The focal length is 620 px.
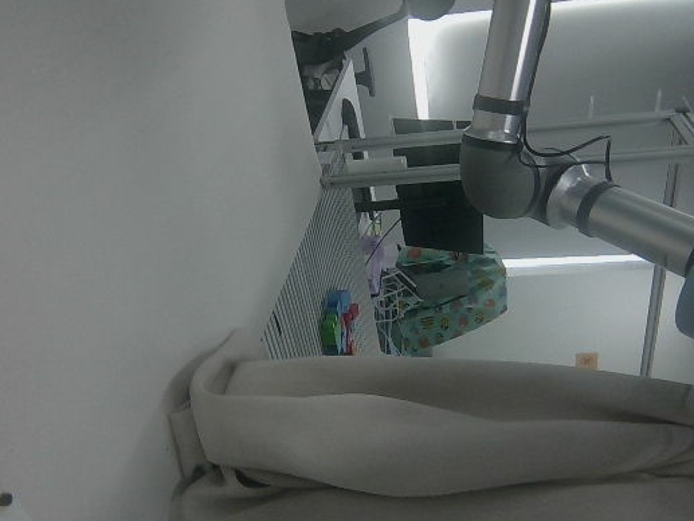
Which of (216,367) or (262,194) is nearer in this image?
(216,367)

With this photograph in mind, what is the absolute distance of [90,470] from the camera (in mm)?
629

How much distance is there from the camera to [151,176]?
0.783 metres

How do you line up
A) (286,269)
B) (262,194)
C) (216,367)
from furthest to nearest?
(286,269), (262,194), (216,367)

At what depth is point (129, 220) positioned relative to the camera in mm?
729

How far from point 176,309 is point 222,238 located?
0.189m

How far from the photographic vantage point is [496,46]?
86.9cm

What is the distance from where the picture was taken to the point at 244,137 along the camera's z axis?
3.643 feet

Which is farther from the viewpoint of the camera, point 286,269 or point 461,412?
point 286,269

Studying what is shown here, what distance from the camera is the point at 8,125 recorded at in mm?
553

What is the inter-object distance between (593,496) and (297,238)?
872mm

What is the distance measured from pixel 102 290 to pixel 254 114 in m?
0.586

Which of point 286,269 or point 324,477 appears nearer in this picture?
point 324,477

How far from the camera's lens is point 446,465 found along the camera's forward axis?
70.0cm

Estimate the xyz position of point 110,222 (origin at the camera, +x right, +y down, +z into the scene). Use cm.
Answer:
(-25.8, -4.2, 69.3)

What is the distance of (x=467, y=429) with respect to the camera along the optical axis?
0.698 metres

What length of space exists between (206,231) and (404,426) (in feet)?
1.391

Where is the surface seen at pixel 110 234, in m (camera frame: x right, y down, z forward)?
(-0.257, -0.028, 0.691)

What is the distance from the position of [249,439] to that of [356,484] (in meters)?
0.134

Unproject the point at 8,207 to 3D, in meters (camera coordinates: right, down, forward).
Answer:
(-0.288, -0.045, 0.546)

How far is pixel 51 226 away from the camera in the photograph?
0.599 metres

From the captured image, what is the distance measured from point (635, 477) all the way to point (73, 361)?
0.621 metres

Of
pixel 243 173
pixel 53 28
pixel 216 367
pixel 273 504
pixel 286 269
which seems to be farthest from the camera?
pixel 286 269
